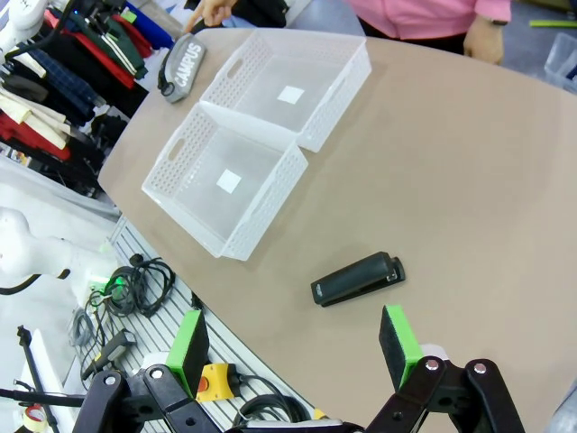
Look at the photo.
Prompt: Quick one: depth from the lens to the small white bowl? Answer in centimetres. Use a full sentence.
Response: No small white bowl in view, so I can't say.

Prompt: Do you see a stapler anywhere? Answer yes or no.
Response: Yes

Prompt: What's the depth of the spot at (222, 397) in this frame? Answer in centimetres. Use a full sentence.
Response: From where the picture was taken, the spot at (222, 397) is about 55.9 centimeters away.

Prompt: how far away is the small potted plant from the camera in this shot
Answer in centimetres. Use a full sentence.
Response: I don't see the small potted plant anywhere in the frame.

